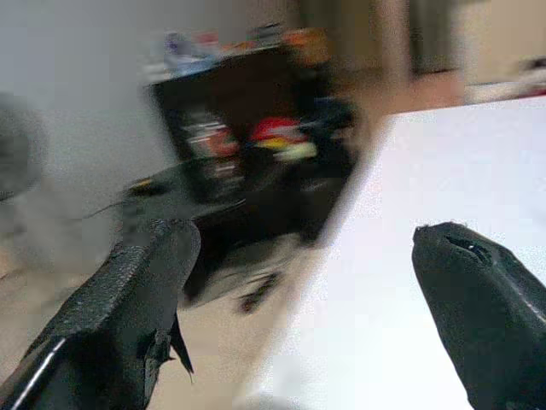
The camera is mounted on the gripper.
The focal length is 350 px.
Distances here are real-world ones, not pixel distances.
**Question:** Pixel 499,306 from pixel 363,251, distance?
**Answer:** 33.7 cm.

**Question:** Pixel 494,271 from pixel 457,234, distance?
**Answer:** 1.6 cm.

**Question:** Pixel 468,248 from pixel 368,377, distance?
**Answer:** 22.6 cm.

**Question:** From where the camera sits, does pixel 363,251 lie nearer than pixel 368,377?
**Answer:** No.

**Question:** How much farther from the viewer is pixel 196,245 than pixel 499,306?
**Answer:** 3.5 cm.

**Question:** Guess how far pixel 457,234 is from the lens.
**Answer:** 8.4 cm.

